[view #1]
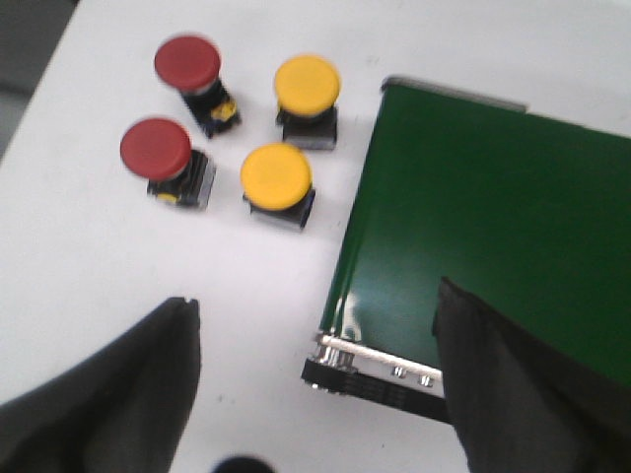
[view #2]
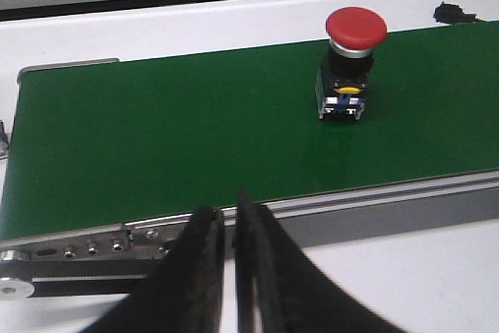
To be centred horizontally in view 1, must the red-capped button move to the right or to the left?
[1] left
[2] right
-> [2]
